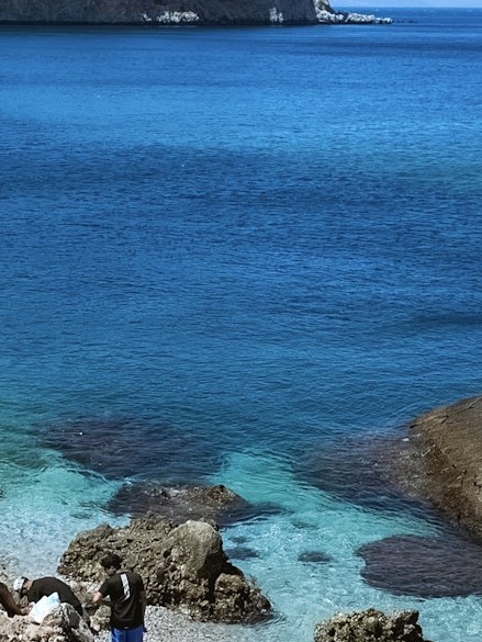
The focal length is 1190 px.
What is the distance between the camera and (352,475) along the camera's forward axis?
85.3 ft

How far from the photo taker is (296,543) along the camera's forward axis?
22710 mm

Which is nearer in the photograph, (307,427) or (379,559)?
(379,559)

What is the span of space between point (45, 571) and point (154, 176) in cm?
4335

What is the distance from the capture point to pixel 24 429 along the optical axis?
2744cm

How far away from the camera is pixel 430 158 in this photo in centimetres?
7008

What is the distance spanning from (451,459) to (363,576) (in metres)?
5.54

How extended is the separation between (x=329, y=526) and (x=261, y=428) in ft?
17.0

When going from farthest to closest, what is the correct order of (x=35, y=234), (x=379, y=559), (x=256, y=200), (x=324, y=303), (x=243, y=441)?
(x=256, y=200), (x=35, y=234), (x=324, y=303), (x=243, y=441), (x=379, y=559)

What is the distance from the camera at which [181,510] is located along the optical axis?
2364 centimetres

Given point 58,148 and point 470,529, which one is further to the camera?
point 58,148

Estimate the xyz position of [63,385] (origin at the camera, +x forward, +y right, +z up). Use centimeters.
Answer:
(3056, -459, -167)

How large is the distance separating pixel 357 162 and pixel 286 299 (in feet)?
99.3

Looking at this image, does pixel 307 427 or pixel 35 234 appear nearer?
pixel 307 427

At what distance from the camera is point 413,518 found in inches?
953

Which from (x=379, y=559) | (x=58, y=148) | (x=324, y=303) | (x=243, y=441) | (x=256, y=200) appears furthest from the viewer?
(x=58, y=148)

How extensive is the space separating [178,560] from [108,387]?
1110 centimetres

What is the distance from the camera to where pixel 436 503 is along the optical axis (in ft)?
81.9

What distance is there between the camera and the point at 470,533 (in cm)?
2367

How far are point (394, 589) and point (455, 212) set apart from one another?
115ft

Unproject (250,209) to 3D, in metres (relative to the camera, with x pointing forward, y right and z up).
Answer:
(54.30, 0.41, 5.01)

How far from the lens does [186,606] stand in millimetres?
19604

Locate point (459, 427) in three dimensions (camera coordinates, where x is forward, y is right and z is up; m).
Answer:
(27.63, 4.96, -2.44)
